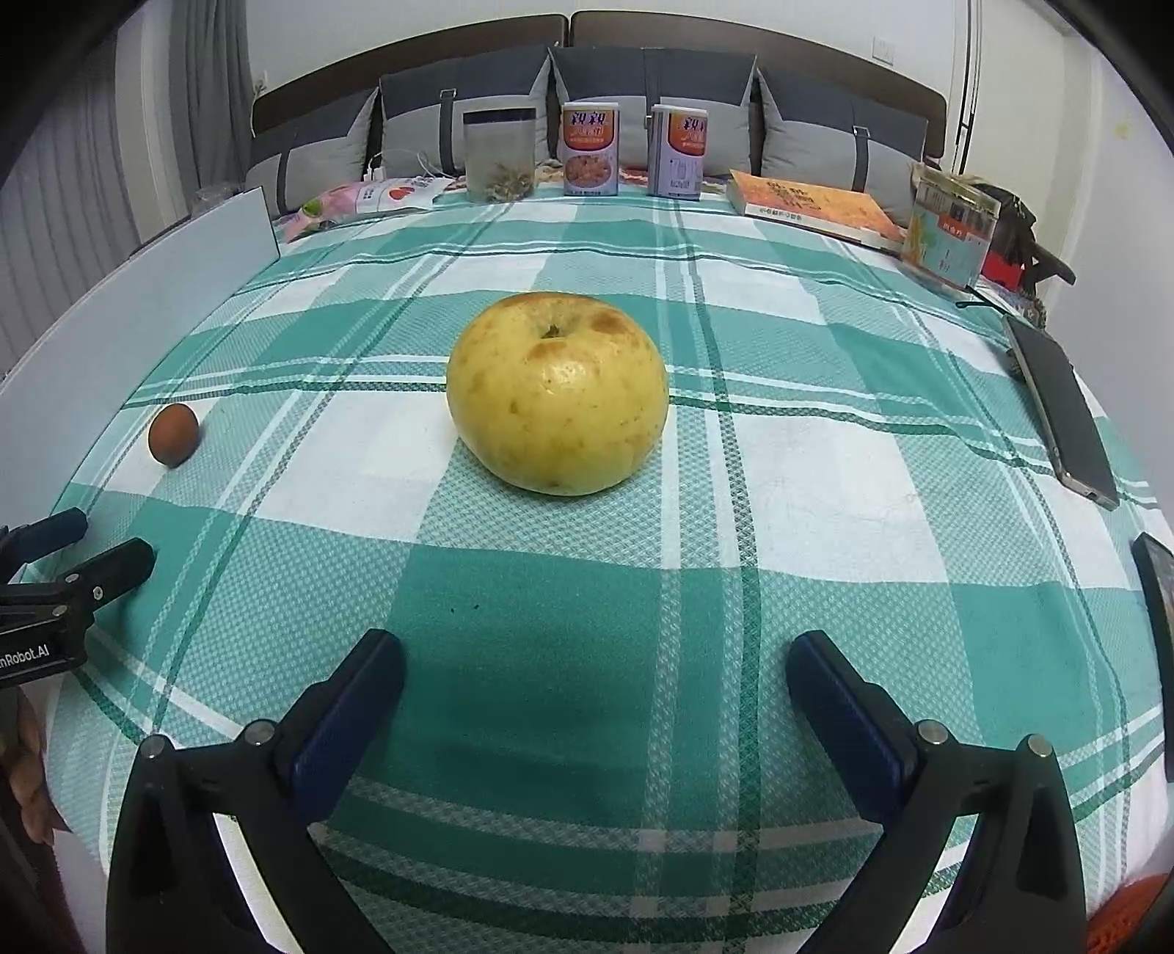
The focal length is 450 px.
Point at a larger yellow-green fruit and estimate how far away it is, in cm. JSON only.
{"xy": [556, 382], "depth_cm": 11.1}
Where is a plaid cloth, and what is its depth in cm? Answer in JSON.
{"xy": [596, 766], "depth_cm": 9.2}
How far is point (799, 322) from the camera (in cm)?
22.9
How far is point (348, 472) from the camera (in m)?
0.152
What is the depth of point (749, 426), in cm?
16.8
